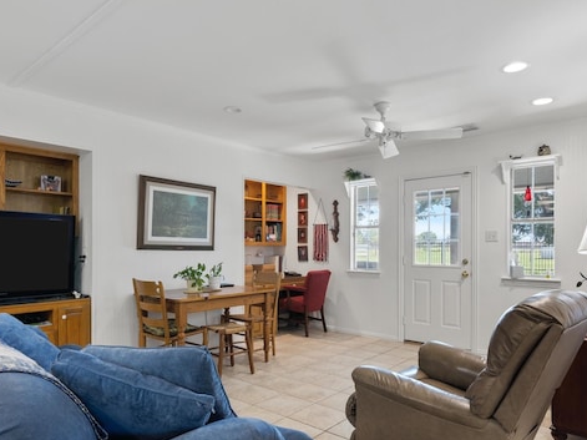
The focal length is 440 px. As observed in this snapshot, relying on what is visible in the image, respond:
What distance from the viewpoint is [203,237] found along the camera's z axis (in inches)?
195

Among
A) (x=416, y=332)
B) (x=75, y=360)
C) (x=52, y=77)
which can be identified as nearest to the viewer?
(x=75, y=360)

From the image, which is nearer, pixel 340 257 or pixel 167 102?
pixel 167 102

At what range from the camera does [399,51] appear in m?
2.95

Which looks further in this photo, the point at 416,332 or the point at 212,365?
the point at 416,332

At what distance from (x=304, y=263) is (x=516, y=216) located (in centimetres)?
313

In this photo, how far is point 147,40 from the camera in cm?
276

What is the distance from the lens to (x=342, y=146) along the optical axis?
18.1 ft

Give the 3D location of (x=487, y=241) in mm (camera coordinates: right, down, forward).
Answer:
(2138, 241, 4930)

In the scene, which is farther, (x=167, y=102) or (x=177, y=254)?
(x=177, y=254)

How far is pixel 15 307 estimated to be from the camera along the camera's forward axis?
3.52 metres

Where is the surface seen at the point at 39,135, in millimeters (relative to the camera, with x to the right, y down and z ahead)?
(-2135, -707, 3702)

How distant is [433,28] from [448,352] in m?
1.87

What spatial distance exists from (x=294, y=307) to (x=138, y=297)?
246cm

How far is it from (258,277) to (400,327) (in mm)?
1922

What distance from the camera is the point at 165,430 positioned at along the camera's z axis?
1.18 meters

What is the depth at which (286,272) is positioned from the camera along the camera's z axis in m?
6.90

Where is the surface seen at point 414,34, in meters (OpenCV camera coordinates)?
(0.71, -1.10, 2.72)

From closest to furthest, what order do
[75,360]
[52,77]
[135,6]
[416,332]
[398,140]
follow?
[75,360]
[135,6]
[52,77]
[398,140]
[416,332]

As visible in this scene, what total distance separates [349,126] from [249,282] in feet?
9.64

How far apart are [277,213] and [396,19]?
481cm

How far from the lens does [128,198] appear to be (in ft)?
14.1

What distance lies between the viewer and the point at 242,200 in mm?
5438
